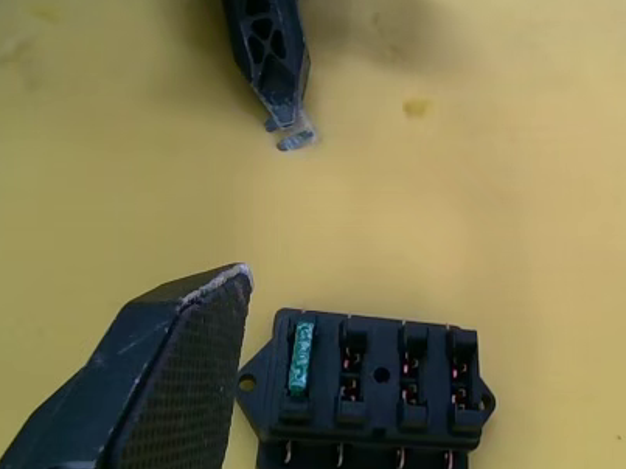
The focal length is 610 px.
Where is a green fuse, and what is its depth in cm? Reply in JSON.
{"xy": [305, 361], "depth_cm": 16.3}
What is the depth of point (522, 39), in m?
0.290
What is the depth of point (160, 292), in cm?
8.3
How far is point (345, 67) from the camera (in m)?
0.257
